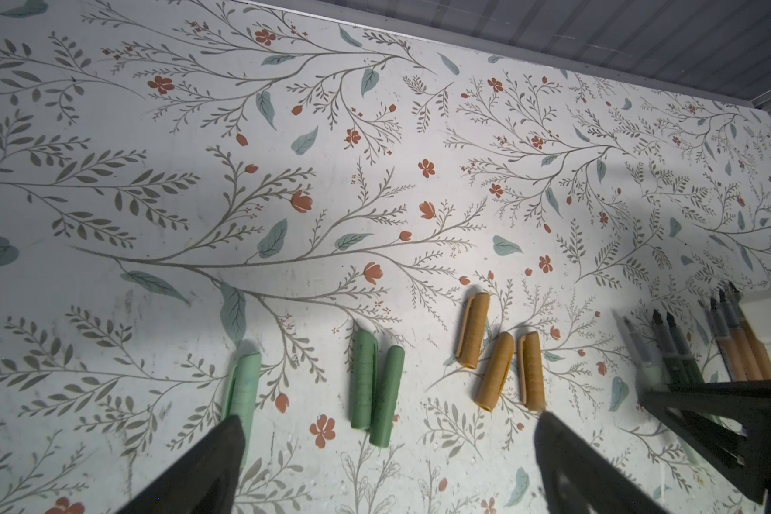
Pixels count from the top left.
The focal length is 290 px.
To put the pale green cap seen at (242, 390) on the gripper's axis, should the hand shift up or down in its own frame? down
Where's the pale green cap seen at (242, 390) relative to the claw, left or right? left
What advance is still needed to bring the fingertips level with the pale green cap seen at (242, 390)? ~6 cm
